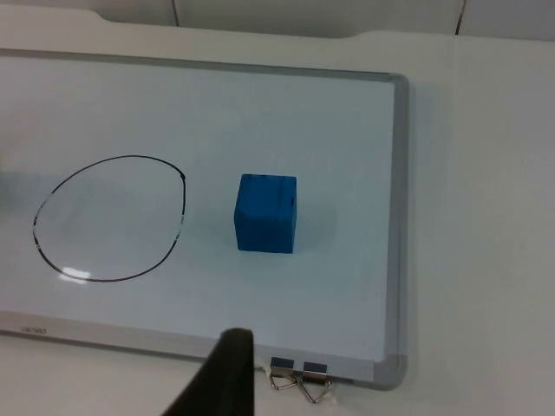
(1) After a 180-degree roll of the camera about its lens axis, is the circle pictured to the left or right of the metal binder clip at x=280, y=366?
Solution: right
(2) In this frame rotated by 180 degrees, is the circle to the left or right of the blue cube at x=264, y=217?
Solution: right
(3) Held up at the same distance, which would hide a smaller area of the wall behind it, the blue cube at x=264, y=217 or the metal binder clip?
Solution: the metal binder clip
